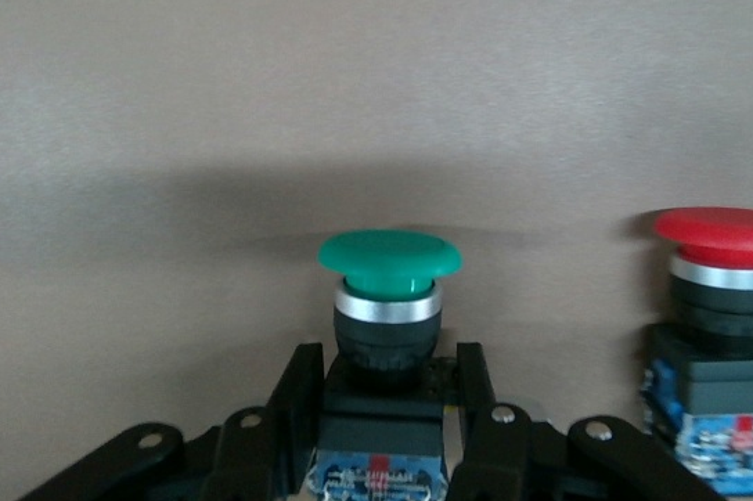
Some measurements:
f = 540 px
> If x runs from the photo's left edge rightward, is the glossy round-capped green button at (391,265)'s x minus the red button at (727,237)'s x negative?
Yes
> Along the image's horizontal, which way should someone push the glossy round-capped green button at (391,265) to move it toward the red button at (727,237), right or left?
Right
